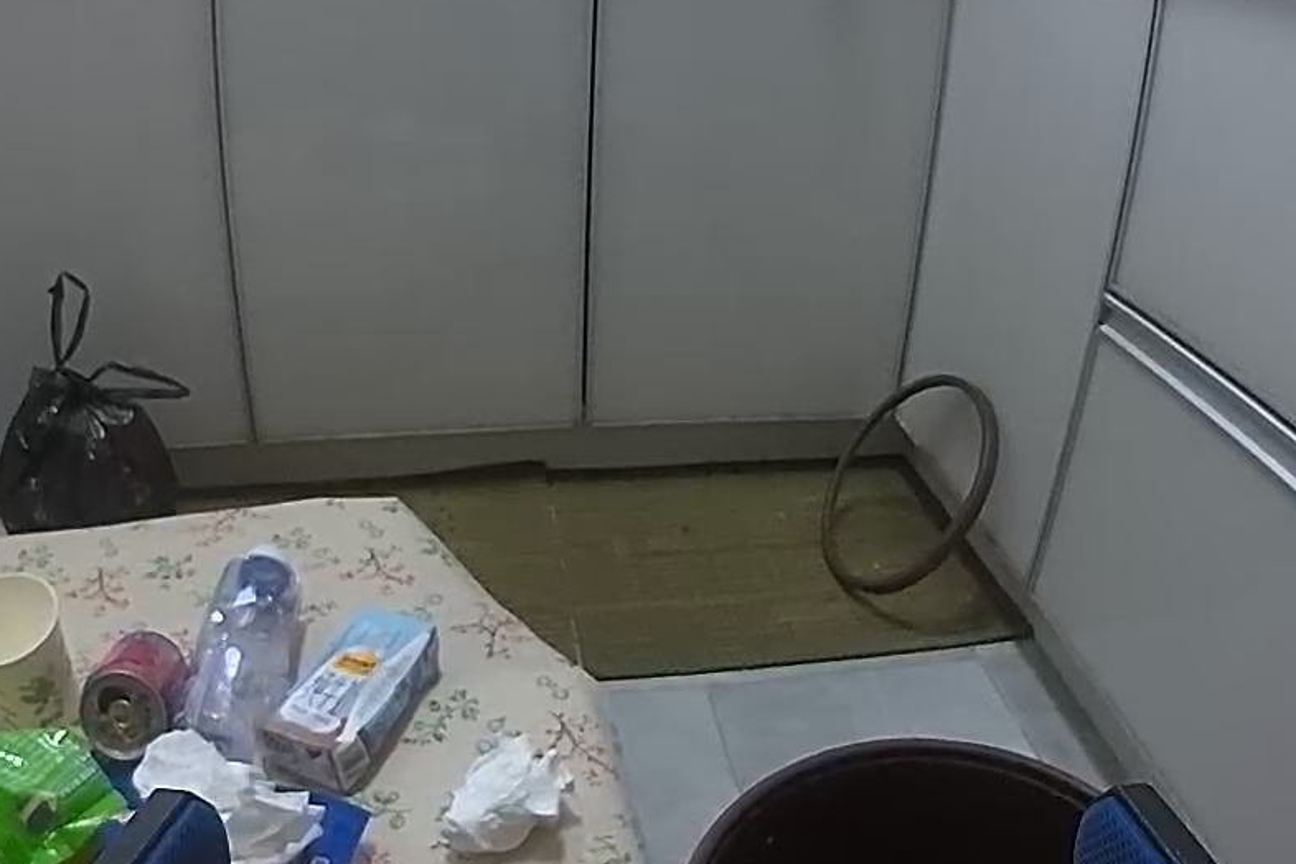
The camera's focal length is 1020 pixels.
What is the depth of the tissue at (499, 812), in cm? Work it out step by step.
True size ≈ 6.2 cm
Edges: (467, 854), (545, 753)
Apparent size = √((545 − 467)² + (854 − 753)²) = 128 px
Depth = focal length × true size / apparent size = 1020 × 6.2 / 128 = 49.4 cm
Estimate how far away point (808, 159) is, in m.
1.10
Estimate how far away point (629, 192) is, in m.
1.08
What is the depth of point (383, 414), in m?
1.17
